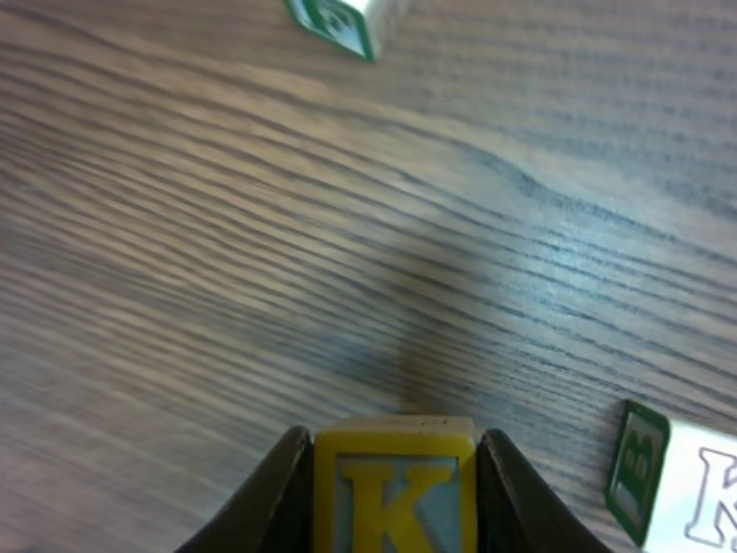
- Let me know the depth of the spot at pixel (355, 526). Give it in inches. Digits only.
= 3.3
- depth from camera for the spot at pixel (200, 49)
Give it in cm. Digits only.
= 16.3
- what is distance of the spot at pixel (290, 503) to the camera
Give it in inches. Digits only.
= 2.9
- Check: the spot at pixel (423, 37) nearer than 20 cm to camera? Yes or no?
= yes
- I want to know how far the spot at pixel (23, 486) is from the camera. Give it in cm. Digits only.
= 16.2
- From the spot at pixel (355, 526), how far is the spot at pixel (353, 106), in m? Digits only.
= 0.117
